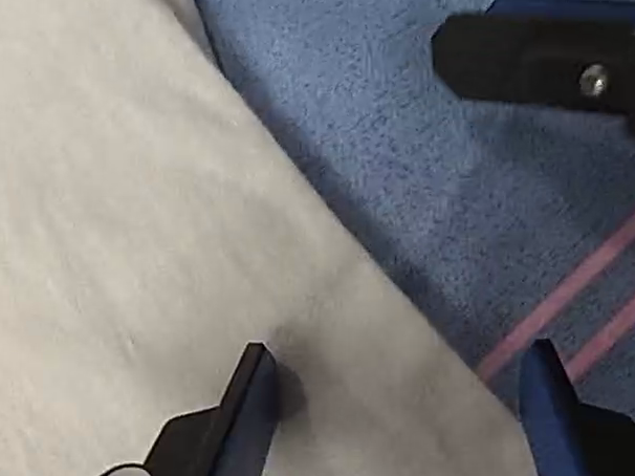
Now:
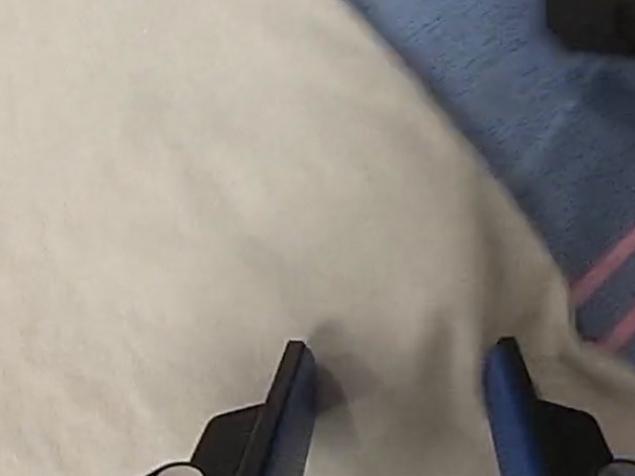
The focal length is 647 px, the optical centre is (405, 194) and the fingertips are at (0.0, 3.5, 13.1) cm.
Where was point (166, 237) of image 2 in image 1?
[50, 327]
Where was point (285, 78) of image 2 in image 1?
[159, 157]
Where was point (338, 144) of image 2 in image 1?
[209, 229]
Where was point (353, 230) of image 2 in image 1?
[221, 321]
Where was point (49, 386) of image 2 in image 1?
out of view
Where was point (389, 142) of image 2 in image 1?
[257, 226]
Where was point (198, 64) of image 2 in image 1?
[76, 144]
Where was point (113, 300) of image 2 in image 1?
[8, 387]
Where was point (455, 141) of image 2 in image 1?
[325, 224]
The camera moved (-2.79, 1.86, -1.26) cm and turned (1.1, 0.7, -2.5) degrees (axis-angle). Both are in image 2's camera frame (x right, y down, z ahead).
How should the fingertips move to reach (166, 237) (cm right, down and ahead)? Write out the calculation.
In image 1: (50, 327)
Lens distortion: too large to triangulate
Depth by eye ≈ 13.4 cm
Right of the camera ≈ -5.2 cm
Down from the camera ≈ 0.9 cm
Offset = (right, down, depth) - fingertips = (-5.2, 0.9, 13.4) - (0.0, 3.5, 13.1) = (-5.2, -2.6, 0.3) cm
Is that point where the fingertips would close? no
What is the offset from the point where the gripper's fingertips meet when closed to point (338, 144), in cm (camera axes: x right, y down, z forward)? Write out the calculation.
In image 1: (209, 229)
Lens distortion: small
With the camera's turn undone = (209, 229) rotated by (-1.1, -0.7, 2.5) degrees = (198, 233)
Disparity in x = 198 - 338 = -140 px
Pixels from centre = 198 - 405 = -207 px
Depth = (focal length * move right - pixels from centre * move ahead) / disparity = (647 * (-2.79) - (-207) * (-1.26)) / (-140) = (-1805.13 - 260.82) / (-140) = -2065.95 / (-140) = 14.8 cm
Right of the camera = (x - centre x) * depth / focal length = (338 - 405) * 14.8 / 647 = -1.5 cm
Down from the camera = (y - centre y) * depth / focal length = (144 - 194) * 14.8 / 647 = -1.1 cm
Offset = (right, down, depth) - fingertips = (-1.5, -1.1, 14.8) - (0.0, 3.5, 13.1) = (-1.5, -4.6, 1.7) cm
Is that point where the fingertips would close? no
